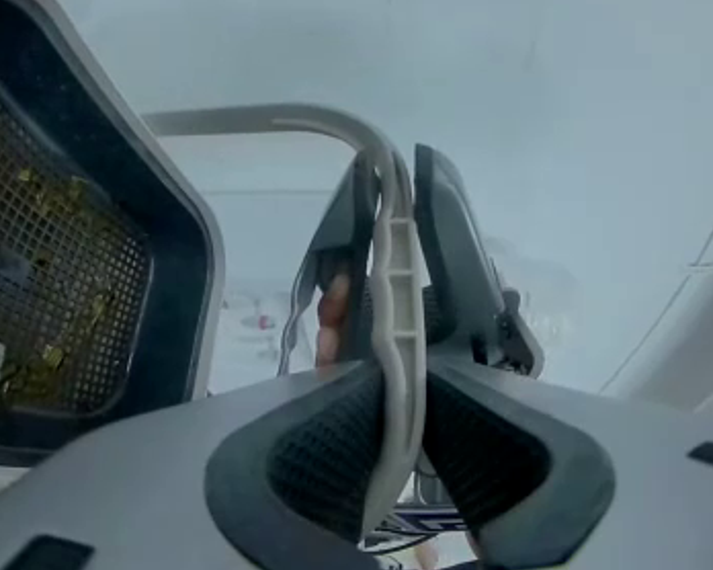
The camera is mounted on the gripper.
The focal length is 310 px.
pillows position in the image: not found
measured depth of the thin grey bail handle at pixel (x=384, y=286) (m): 0.111
closer to camera (the spot at pixel (x=507, y=48) vs the spot at pixel (x=203, y=413)): spot at pixel (x=203, y=413)
the spot at pixel (x=437, y=419) depth estimate (m): 0.105
